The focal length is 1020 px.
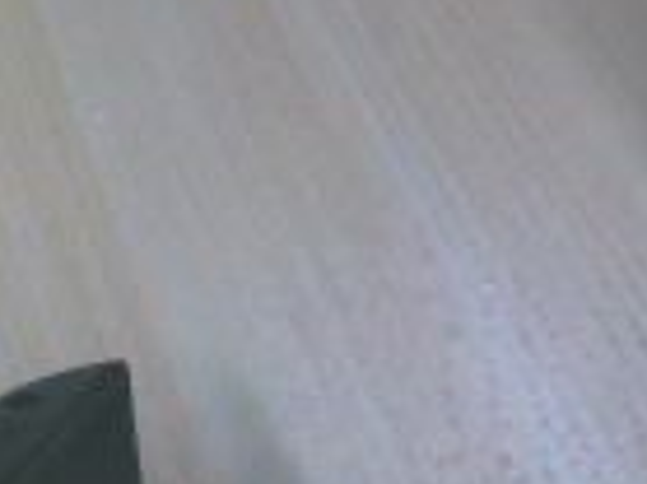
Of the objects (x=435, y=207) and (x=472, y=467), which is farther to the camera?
(x=435, y=207)

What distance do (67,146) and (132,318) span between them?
2.9cm

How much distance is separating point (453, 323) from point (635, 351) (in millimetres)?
21

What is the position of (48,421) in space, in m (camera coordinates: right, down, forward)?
(-0.020, 0.013, 0.077)

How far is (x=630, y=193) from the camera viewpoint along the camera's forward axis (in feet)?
0.405

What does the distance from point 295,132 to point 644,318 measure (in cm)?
5.1

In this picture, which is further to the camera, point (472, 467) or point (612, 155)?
point (612, 155)

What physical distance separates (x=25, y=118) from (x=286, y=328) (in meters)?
0.049

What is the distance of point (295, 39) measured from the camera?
145 mm

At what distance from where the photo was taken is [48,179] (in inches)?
5.33

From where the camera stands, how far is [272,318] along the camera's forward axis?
11.9 centimetres

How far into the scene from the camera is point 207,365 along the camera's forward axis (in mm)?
117

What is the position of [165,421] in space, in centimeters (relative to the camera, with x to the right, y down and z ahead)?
(-1.7, 2.0, 11.3)

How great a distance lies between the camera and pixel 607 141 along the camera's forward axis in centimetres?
12.8

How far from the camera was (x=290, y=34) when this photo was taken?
0.145 metres

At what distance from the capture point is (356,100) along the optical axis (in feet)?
0.450

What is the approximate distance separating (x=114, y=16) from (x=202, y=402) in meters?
0.064

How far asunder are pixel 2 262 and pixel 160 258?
19 millimetres

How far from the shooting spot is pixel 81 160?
0.136 metres

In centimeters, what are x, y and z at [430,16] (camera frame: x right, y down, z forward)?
(1.5, -3.1, 14.5)
